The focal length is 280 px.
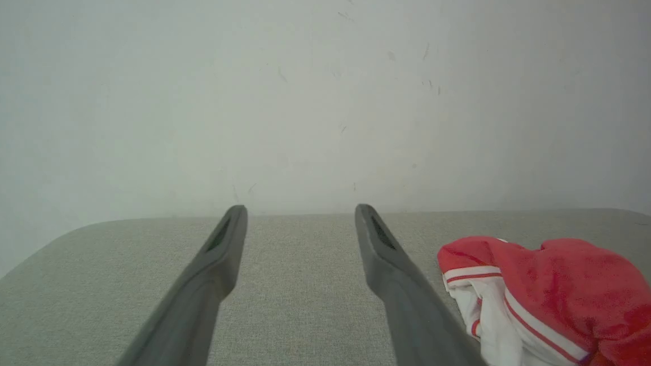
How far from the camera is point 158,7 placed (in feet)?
1.500

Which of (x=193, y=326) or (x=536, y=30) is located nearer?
(x=193, y=326)

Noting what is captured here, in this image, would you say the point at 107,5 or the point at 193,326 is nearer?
the point at 193,326

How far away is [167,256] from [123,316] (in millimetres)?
102

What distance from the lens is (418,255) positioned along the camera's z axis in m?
0.366

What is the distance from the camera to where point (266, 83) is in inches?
20.60

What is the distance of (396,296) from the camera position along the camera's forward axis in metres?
0.073

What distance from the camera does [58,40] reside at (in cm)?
46.4

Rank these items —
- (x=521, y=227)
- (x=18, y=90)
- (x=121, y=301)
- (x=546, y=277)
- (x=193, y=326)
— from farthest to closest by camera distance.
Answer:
(x=18, y=90)
(x=521, y=227)
(x=121, y=301)
(x=546, y=277)
(x=193, y=326)

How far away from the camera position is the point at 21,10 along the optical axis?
43.6cm

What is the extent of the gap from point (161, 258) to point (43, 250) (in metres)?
0.222

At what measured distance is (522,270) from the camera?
237mm

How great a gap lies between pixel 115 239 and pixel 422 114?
1.918 feet

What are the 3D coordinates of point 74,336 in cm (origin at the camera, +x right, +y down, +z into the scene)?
(-24.0, 14.8, 25.1)

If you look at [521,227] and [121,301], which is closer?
[121,301]

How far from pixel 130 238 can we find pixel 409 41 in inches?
22.78

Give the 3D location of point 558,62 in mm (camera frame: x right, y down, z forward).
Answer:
(447, -232, 534)

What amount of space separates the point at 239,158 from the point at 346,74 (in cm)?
27.7

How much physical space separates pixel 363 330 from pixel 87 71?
2.101 ft

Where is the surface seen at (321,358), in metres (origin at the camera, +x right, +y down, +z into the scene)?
(-0.004, 0.146, 0.236)

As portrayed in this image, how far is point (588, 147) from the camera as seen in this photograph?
24.14 inches

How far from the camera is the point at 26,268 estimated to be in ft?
1.165

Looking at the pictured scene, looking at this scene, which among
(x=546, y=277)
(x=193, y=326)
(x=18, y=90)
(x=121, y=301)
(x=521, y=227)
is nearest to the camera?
(x=193, y=326)
